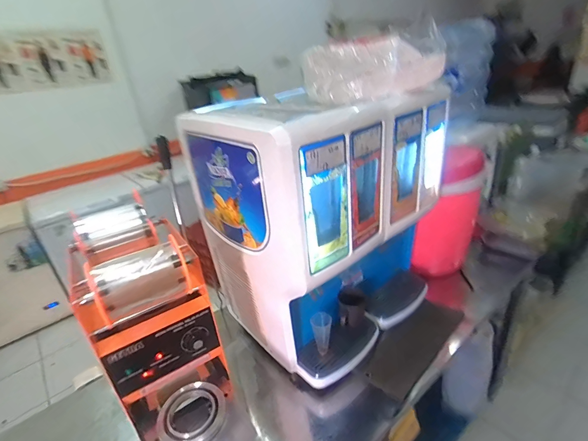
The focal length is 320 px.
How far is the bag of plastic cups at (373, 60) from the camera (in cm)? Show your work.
Opposite edges: (303, 80), (445, 47)
Physical size ≈ 32.4 cm
Size in pixels = √((445 - 303)² + (80 - 47)²) = 146 px
Distance from the camera = focal length × physical size / size in pixels = 320 × 32.4 / 146 = 71.0 cm
